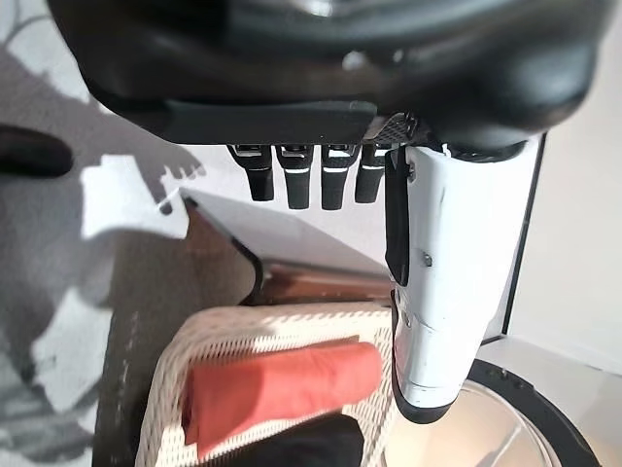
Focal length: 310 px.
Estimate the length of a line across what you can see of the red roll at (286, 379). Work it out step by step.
Physical span ≈ 21.4 cm
Endpoints: (183, 416), (377, 347)
Span in the image = sqrt((377 - 183)^2 + (416 - 347)^2) = 206 px
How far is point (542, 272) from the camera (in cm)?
154.0
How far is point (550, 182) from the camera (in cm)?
149.7
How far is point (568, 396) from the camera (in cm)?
126.5
